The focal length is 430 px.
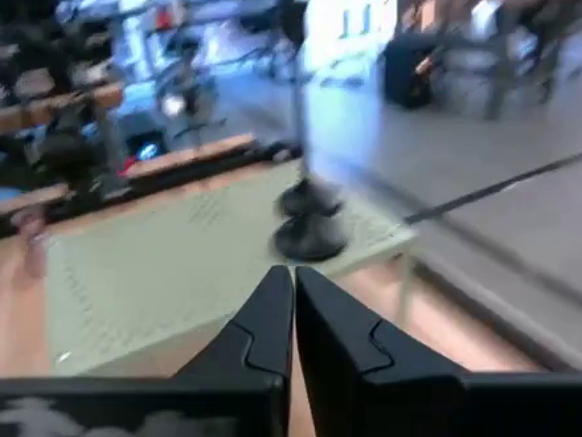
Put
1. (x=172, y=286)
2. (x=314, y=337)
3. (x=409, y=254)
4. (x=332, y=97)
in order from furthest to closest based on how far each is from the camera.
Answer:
(x=332, y=97)
(x=409, y=254)
(x=172, y=286)
(x=314, y=337)

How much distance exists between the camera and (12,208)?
0.803 metres

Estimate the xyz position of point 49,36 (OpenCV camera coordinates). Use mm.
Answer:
(-348, -262, 589)

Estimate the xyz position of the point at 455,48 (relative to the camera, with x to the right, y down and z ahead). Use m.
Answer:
(1.183, -1.227, 3.171)

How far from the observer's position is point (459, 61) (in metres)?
3.313

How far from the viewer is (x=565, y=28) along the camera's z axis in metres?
3.078

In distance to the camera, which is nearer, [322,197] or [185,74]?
[322,197]

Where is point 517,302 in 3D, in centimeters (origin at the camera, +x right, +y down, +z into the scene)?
(83.9, 31.3, 164.8)

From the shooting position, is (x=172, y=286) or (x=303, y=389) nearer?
(x=172, y=286)

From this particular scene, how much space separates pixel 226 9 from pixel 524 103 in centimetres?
265.9

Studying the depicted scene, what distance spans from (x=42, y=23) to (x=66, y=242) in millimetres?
366

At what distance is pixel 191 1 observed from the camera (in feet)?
12.141

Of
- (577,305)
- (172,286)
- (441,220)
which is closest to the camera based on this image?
(172,286)

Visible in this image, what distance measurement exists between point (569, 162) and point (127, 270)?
2.787 m

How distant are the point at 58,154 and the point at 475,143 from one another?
271.3cm

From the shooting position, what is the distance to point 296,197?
439 millimetres

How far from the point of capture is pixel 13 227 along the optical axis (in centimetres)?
73.1

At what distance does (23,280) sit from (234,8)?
3949mm

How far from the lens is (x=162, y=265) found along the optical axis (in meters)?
0.391

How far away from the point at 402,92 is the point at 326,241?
3263 mm

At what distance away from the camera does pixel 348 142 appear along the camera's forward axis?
308.2 centimetres

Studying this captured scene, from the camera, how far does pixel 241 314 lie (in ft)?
0.249

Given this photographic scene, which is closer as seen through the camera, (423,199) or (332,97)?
(423,199)
